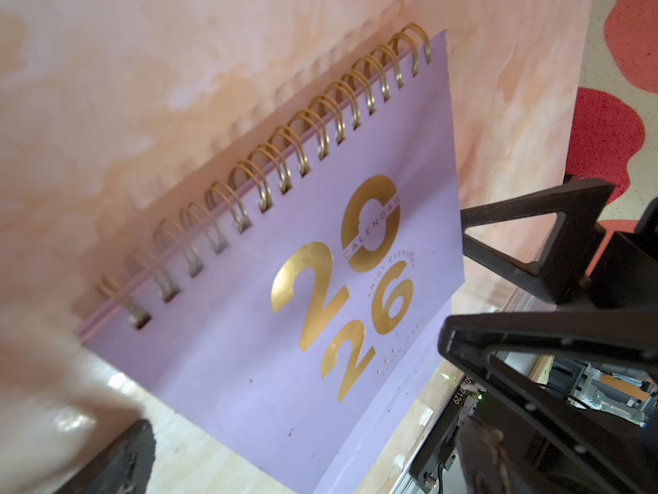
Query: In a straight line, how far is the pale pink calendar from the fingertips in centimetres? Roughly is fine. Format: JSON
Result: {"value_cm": 3}
